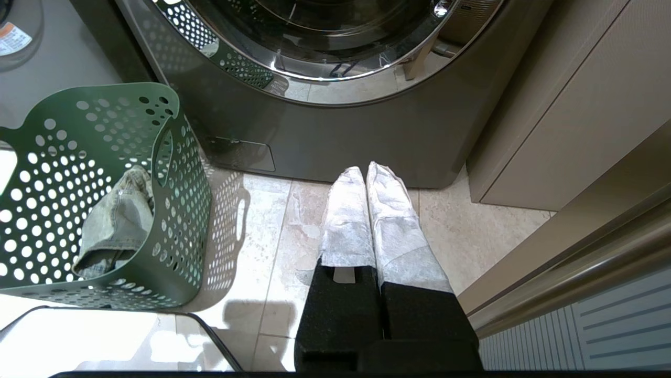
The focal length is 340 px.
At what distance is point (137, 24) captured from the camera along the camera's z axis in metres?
0.580

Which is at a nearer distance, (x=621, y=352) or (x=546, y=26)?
(x=621, y=352)

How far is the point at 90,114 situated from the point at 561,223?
0.822m

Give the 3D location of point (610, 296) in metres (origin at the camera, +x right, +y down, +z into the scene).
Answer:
(0.214, 0.086, 0.263)

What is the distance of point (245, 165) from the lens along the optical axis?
864 mm

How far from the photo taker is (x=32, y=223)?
58.7cm

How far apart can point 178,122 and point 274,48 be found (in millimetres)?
223

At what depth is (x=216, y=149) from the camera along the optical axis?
0.828 m

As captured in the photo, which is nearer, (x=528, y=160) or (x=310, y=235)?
(x=528, y=160)

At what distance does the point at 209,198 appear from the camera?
0.823 m

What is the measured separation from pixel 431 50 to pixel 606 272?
0.430 m

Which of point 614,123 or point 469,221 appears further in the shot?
point 469,221

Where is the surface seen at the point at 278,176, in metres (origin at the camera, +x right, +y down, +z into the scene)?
(-0.153, -0.028, 0.901)

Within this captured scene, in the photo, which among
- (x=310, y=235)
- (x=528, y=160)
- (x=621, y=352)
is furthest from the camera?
(x=310, y=235)

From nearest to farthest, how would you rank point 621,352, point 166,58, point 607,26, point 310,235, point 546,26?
point 621,352 → point 607,26 → point 546,26 → point 166,58 → point 310,235

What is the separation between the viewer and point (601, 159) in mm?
666

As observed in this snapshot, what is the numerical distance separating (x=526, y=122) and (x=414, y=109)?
20.4 cm

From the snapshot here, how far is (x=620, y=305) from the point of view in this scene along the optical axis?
257mm

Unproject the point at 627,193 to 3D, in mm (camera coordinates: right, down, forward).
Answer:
(193, 5, 224)

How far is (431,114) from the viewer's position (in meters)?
0.646

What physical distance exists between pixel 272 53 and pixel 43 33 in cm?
43.0

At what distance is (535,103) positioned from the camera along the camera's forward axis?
59.4 cm

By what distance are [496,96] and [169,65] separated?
607mm
